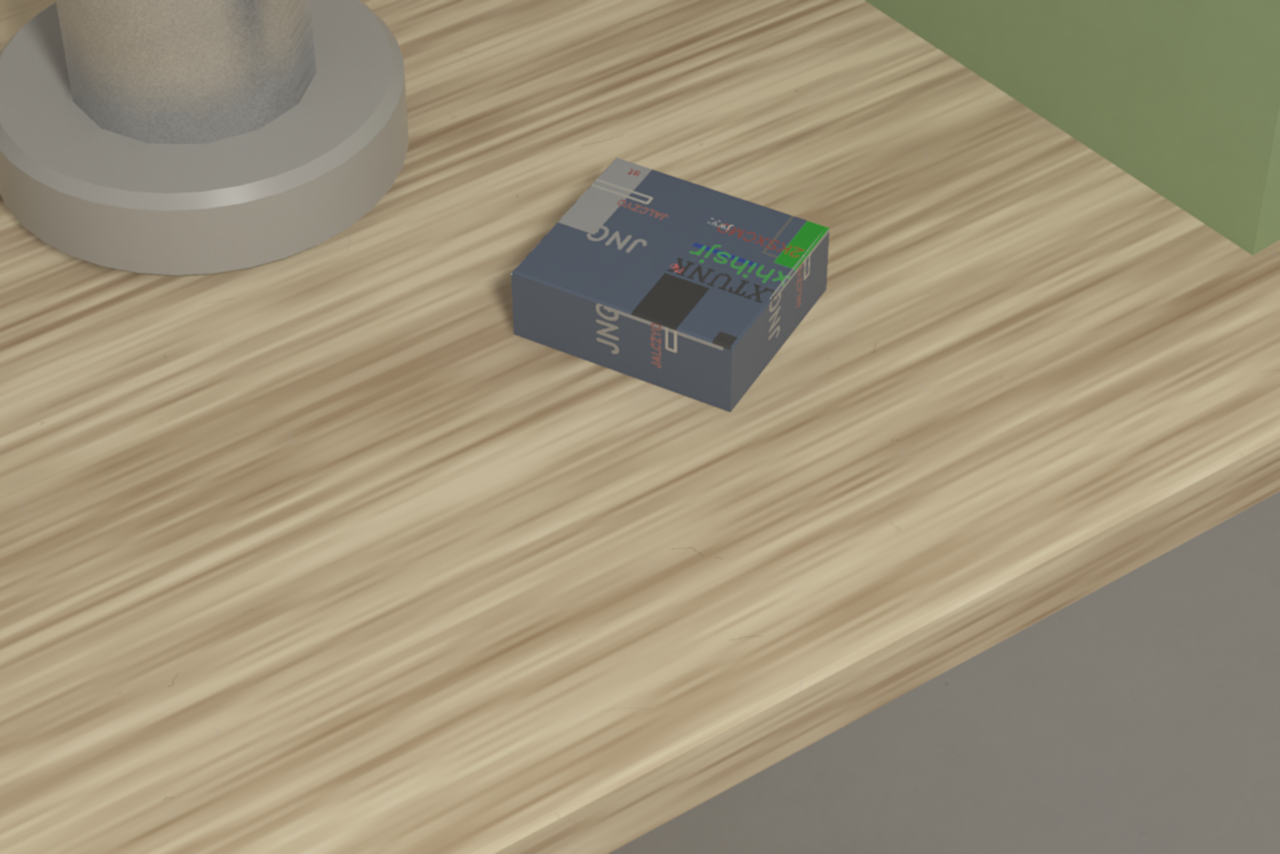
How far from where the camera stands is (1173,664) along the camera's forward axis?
1.912m

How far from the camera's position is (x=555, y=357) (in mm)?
931

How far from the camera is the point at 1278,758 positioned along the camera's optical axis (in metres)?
1.851

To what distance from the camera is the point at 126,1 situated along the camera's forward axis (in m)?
0.920

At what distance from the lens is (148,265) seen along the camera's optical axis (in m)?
0.955

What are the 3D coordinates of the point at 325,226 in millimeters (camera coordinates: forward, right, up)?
(966, -105, 67)

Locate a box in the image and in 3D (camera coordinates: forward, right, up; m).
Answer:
[671,283], at (0.915, 0.010, 0.045)

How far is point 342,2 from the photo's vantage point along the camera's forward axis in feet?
3.342

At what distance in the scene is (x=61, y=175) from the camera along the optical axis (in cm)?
94.6

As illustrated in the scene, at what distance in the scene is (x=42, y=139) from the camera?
0.960 meters

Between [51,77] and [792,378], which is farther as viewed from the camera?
[51,77]

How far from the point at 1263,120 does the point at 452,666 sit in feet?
1.061

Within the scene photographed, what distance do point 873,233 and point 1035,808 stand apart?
91.4cm

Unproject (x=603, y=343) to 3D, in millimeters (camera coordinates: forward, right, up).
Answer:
(919, -12, 27)

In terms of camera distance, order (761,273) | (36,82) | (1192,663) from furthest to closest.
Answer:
(1192,663), (36,82), (761,273)

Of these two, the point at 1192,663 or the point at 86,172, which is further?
the point at 1192,663

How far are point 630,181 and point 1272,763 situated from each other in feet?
3.367

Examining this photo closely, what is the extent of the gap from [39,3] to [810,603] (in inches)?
16.40
